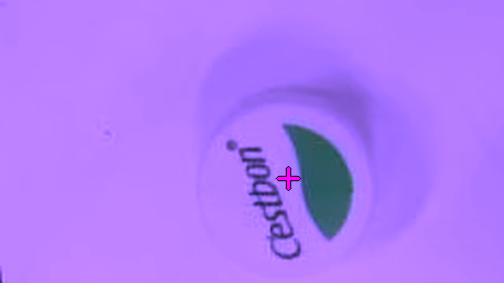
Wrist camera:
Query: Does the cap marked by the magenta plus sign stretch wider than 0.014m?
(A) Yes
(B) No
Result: A
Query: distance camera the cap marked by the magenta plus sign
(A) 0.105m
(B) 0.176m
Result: B
